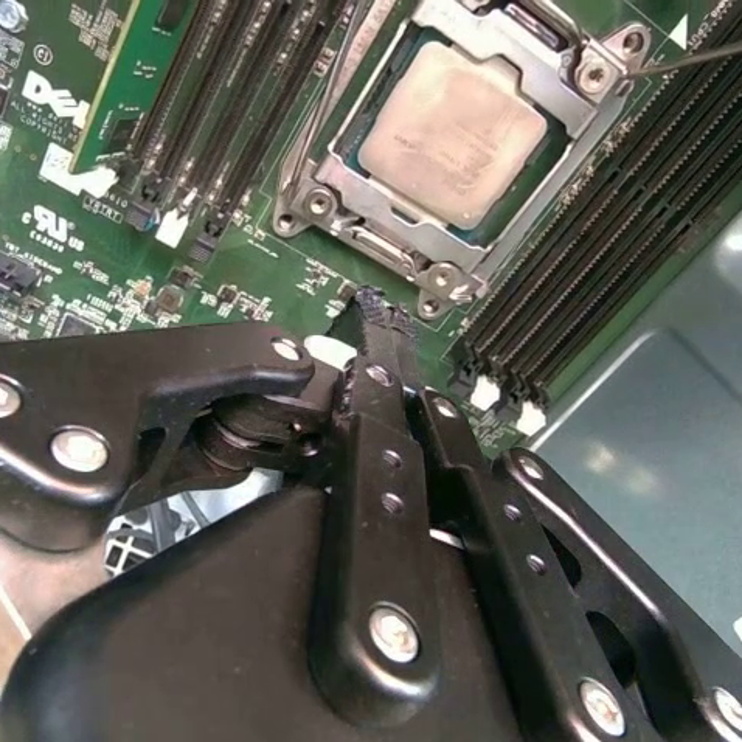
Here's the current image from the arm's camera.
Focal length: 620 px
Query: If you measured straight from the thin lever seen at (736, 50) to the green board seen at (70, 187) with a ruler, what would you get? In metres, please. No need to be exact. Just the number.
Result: 0.18
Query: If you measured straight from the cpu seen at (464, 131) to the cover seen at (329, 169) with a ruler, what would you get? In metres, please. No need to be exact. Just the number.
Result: 0.04
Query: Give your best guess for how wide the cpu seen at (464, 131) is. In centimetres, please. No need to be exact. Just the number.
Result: 4
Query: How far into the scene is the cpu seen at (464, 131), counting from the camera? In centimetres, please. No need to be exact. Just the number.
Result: 17
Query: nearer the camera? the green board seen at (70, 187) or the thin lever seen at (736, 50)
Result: thin lever
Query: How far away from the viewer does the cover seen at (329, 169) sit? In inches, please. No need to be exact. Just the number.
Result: 7
